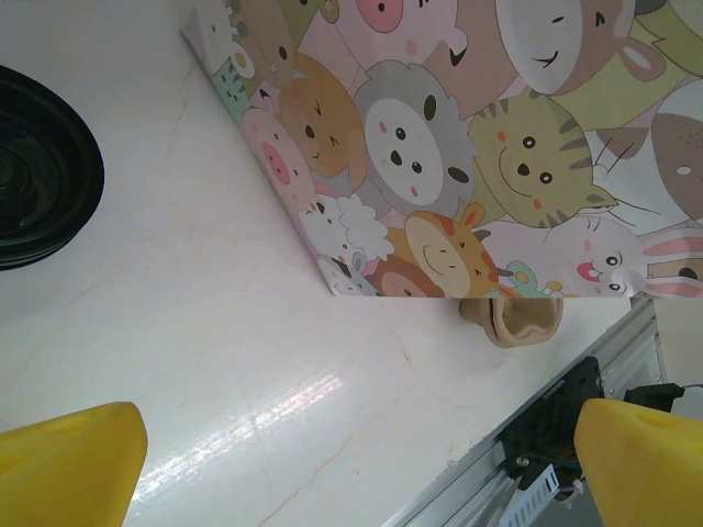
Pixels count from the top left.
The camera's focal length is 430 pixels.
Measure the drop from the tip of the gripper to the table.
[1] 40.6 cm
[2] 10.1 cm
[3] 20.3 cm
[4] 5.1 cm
[3] 20.3 cm
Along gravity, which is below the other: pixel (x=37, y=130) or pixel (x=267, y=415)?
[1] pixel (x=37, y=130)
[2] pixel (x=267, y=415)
[2] pixel (x=267, y=415)
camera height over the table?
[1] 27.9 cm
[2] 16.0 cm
[1] 27.9 cm
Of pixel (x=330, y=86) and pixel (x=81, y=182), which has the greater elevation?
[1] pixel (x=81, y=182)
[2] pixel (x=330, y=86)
[2] pixel (x=330, y=86)
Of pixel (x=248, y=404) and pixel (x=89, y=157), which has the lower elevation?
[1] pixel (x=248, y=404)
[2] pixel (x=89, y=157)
[1] pixel (x=248, y=404)
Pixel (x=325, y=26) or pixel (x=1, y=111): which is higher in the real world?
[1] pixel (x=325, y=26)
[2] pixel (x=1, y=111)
[1] pixel (x=325, y=26)
